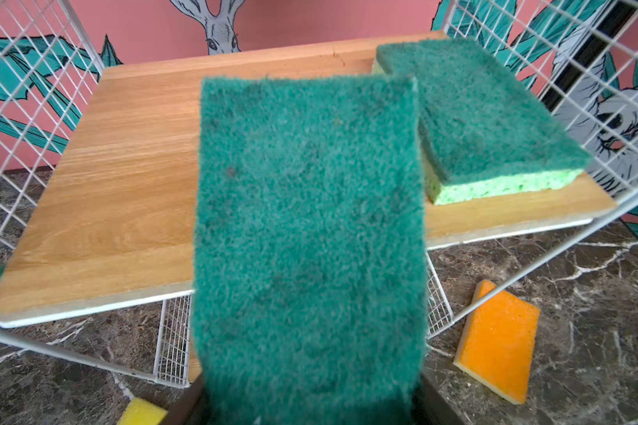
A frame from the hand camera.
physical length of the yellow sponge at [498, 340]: 0.116 meters.
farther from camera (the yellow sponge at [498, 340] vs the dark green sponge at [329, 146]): The yellow sponge.
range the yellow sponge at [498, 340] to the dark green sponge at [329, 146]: 0.370 meters.
